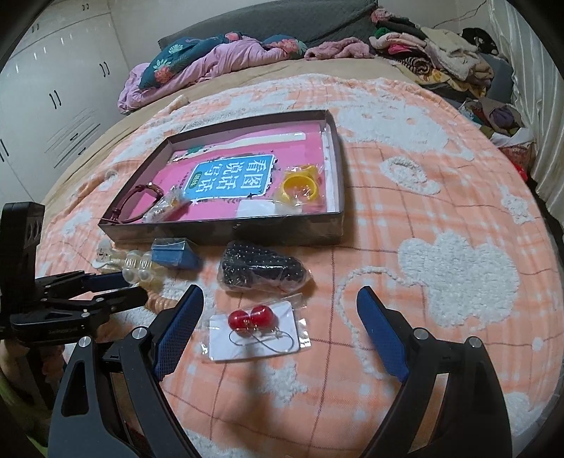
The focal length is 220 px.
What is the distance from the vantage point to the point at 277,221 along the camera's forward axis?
6.55 inches

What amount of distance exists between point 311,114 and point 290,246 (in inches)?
8.97

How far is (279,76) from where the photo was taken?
737 millimetres

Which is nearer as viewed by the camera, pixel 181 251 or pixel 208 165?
pixel 181 251

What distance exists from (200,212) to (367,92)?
20.56 inches

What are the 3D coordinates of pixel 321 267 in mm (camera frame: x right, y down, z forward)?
(34, 29, 174)

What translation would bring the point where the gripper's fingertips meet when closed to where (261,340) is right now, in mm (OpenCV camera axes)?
(-14, 42, 13)

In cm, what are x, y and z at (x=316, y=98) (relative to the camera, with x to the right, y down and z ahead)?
(8.9, -32.5, 45.2)

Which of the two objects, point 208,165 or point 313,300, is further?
point 208,165

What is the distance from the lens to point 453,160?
22.3 cm

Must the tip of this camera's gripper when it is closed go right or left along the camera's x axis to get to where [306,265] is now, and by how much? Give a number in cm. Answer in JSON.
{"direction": "right", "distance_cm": 2.1}

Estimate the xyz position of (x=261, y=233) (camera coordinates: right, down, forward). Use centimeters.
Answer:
(-1.6, 0.2, 18.1)

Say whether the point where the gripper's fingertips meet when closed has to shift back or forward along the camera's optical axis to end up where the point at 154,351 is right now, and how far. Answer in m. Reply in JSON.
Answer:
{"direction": "back", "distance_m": 0.067}

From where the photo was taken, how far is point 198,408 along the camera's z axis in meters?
0.12

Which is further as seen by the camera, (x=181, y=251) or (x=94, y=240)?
(x=94, y=240)

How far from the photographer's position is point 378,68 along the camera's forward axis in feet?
2.35

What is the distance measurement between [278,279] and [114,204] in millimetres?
266

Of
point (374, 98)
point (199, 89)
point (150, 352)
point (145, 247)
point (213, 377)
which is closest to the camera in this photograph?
point (150, 352)

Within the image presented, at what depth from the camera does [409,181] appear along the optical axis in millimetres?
214

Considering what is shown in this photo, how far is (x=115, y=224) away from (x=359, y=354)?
0.28 meters

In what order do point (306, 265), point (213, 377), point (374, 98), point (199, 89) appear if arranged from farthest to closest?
point (199, 89) > point (374, 98) > point (306, 265) > point (213, 377)

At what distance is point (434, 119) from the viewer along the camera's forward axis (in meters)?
0.31

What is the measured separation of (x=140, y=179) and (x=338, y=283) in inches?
13.04

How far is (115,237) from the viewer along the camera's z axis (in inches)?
8.99

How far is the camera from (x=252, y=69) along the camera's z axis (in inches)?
41.59

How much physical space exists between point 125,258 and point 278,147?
0.26 meters

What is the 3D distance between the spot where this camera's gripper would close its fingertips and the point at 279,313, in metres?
0.04
